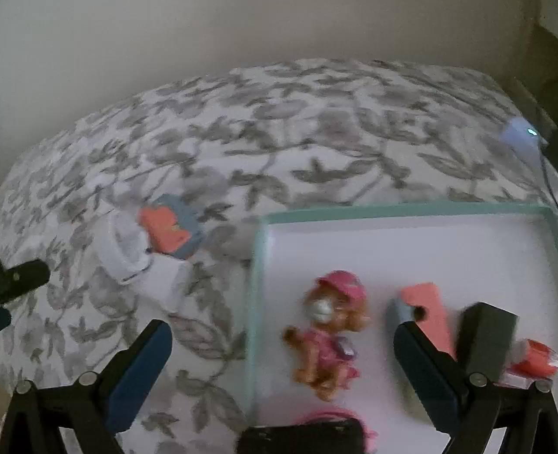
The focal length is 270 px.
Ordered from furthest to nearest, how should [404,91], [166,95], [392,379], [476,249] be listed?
[166,95]
[404,91]
[476,249]
[392,379]

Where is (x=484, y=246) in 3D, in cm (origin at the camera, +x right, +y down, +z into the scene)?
(18.5, 1.4, 18.8)

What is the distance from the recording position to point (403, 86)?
32.4 cm

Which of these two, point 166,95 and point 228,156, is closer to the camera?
point 228,156

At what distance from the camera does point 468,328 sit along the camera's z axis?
0.143 meters

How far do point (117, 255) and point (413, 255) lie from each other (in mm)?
236

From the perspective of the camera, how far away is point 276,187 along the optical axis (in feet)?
0.847

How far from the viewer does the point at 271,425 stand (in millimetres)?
151

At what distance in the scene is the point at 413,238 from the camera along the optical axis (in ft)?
0.671

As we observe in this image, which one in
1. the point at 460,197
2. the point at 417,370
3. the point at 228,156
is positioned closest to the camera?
the point at 417,370

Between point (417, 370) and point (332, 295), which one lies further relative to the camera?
point (332, 295)

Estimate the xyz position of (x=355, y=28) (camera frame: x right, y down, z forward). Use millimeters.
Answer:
(135, -356, 369)

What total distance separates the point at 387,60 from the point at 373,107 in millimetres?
187

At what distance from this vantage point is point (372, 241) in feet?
0.688

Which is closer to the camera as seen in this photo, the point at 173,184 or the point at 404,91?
the point at 173,184

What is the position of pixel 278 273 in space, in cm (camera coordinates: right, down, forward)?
(0.0, 3.7, 20.9)

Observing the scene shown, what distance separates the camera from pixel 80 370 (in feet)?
0.615

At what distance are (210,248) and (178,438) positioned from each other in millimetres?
170

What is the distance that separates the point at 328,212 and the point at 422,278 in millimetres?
92

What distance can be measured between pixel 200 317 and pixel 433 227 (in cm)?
21.3

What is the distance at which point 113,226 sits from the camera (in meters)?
0.187

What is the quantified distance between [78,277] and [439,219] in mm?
381

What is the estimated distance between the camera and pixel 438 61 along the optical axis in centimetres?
38.1
